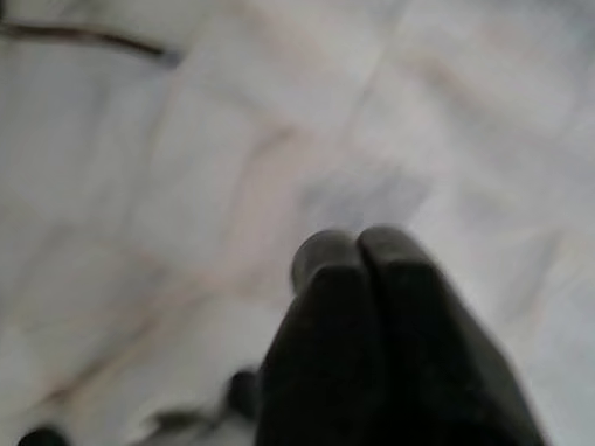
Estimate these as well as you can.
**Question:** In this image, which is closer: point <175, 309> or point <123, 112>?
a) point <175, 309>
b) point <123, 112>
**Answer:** a) point <175, 309>

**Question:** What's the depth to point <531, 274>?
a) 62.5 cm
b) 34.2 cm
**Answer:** a) 62.5 cm

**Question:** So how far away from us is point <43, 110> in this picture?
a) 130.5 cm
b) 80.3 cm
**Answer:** b) 80.3 cm

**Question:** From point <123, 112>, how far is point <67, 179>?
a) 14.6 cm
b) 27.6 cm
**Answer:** a) 14.6 cm

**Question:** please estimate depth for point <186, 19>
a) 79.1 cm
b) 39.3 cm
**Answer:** a) 79.1 cm

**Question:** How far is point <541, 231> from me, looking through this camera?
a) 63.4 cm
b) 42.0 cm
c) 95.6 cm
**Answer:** a) 63.4 cm

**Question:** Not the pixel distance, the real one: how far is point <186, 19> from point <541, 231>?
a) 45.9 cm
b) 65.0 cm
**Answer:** b) 65.0 cm

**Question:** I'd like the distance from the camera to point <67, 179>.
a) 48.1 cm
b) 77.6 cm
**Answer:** b) 77.6 cm

